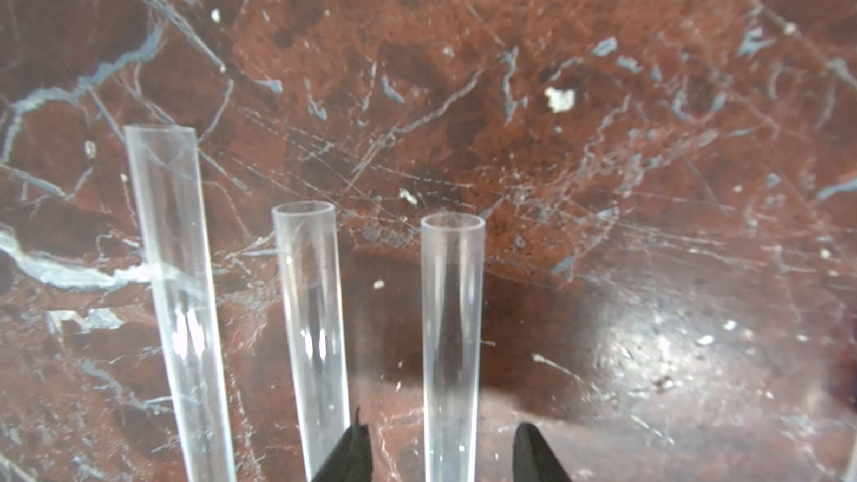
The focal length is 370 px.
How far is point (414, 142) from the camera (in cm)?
9.1
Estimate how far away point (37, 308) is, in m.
0.137
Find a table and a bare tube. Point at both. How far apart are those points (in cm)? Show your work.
Table: pixel (597, 83), depth ~ 7.9 cm
Bare tube: pixel (452, 320), depth ~ 10.2 cm
Offset in the image plane ~ 6.1 cm
Depth offset = 10.2 - 7.9 = 2.3 cm
Straight-line distance = sqrt(offset in the image plane**2 + depth offset**2) = sqrt(6.1**2 + 2.3**2) = 6.5 cm
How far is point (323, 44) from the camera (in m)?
0.089
